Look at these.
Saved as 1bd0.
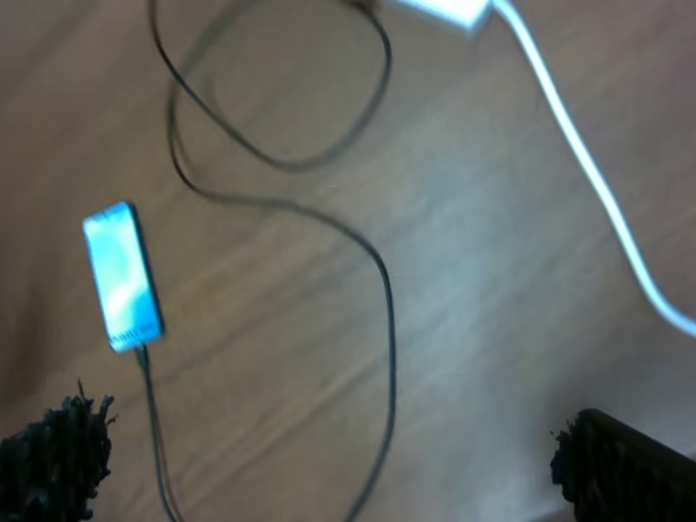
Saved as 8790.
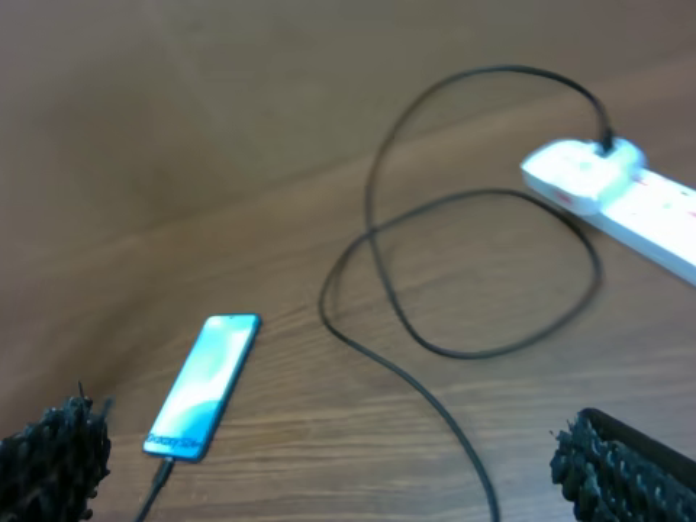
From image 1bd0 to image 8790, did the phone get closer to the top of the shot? no
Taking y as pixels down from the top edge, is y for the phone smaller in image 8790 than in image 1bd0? no
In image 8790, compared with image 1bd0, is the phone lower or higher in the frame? lower
